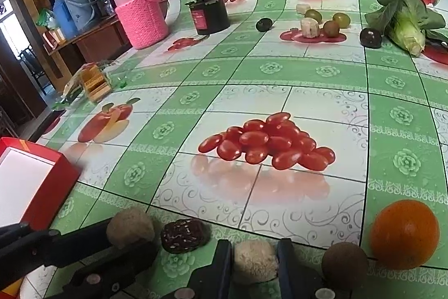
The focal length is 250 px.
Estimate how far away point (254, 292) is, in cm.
11.7
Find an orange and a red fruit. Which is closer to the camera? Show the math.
Orange: pixel (404, 235), depth: about 9.2 cm
Red fruit: pixel (208, 143), depth: about 18.5 cm
Comparison: 9.2 < 18.5
Answer: orange
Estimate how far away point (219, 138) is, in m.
0.186
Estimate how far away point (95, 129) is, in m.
0.245
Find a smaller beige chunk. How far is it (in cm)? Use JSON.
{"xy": [131, 225], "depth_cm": 13.1}
